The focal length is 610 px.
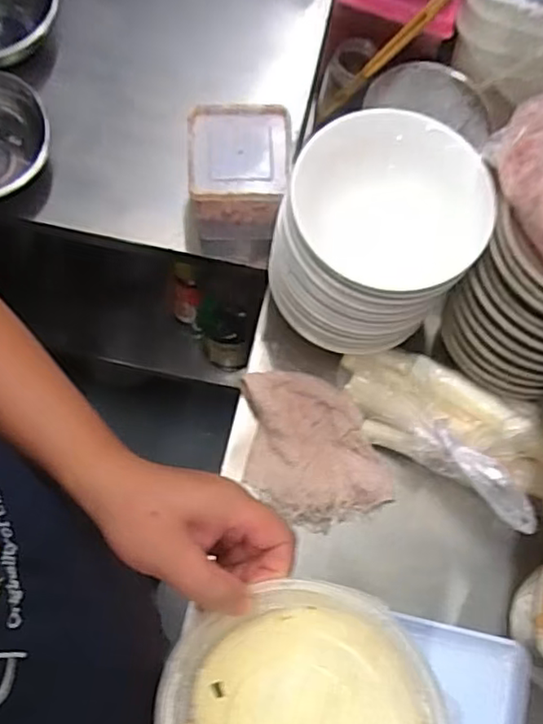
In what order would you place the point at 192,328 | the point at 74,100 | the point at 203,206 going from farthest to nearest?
the point at 192,328
the point at 74,100
the point at 203,206

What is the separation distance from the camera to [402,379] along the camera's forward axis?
2.422ft

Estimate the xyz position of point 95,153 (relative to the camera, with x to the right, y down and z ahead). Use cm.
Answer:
(-22.2, -23.9, 83.5)

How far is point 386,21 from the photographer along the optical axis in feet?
2.627

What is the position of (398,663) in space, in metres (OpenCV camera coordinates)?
(0.067, 0.162, 0.298)

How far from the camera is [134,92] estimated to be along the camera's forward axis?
0.905 m

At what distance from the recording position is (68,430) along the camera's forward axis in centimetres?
36.2

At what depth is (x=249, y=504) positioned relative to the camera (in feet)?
1.126

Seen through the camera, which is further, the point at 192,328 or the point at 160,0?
the point at 192,328

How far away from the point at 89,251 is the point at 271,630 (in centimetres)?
98.5

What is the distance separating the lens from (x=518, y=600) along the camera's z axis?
642mm

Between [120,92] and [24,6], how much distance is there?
0.543ft

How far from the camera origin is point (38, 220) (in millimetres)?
807

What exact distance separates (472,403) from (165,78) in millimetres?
597

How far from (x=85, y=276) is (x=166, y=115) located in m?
0.421

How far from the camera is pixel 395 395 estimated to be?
0.717 meters

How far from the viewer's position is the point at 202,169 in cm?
74.6

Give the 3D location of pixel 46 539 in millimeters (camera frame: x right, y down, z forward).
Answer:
(-125, 101, 319)

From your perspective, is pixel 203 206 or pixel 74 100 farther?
pixel 74 100

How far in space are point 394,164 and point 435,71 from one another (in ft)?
0.661

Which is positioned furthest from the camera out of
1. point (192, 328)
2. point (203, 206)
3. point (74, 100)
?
point (192, 328)

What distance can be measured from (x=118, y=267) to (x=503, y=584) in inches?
34.42
